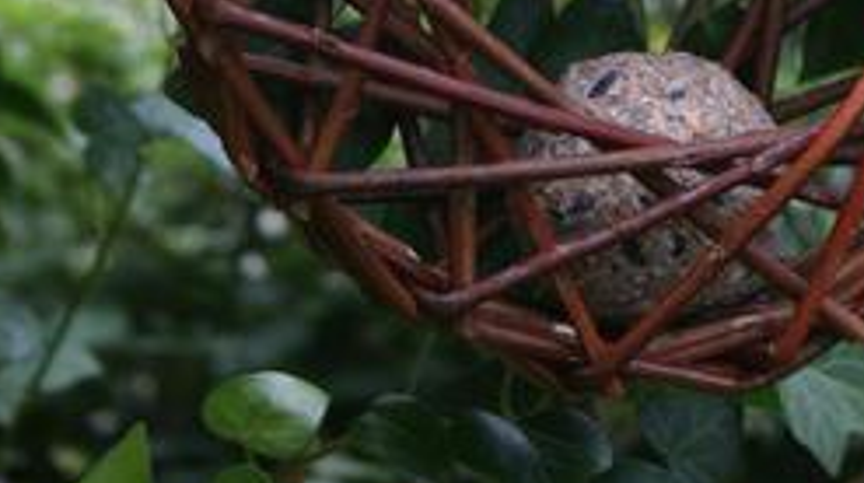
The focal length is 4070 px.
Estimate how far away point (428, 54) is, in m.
0.97
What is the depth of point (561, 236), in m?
0.98
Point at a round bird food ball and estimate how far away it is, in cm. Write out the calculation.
Pixel: (620, 197)
Edge pixels: (641, 313), (659, 54)
Size in the image = √((659 − 641)² + (313 − 54)²) = 260 px
True size ≈ 6.3 cm
Depth = focal length × true size ÷ size in the image = 4070 × 6.3 ÷ 260 = 98.6 cm
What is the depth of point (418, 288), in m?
0.98
